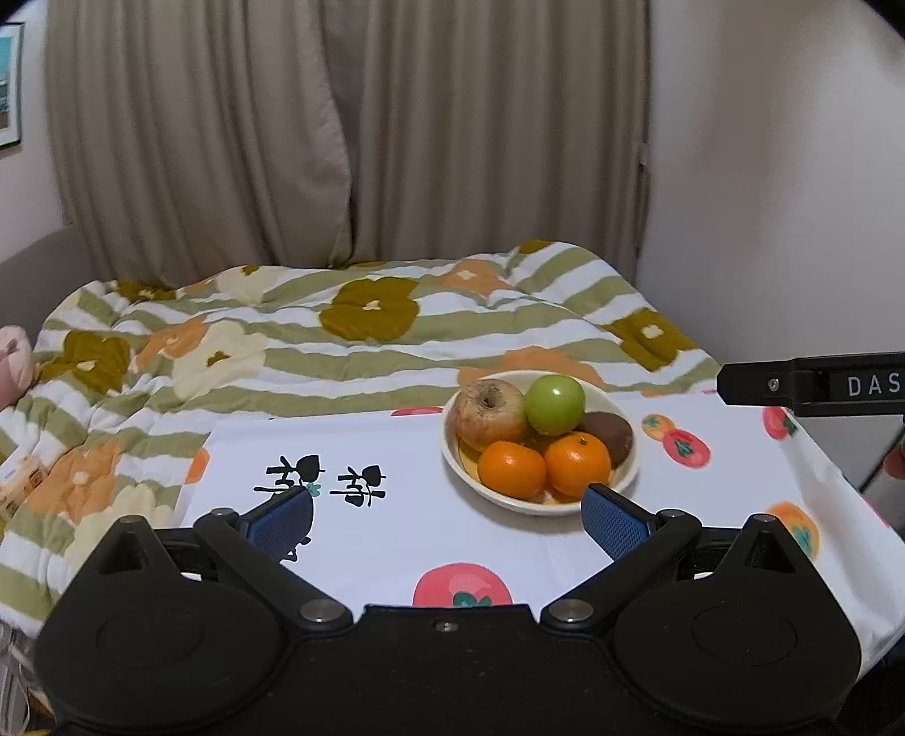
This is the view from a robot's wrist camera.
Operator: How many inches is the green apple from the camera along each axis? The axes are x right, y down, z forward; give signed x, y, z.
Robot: (3.7, 0.2, 14.1)
